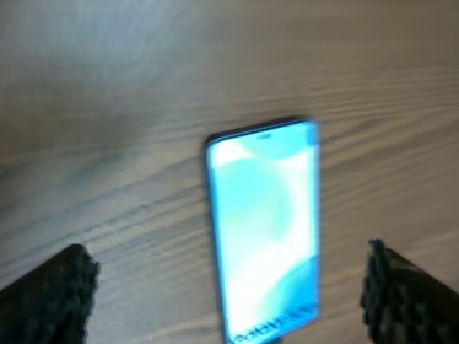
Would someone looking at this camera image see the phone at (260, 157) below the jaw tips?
No
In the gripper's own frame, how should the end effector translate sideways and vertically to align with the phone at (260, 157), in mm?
Right by 17mm, down by 53mm
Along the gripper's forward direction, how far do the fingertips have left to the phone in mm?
~138mm
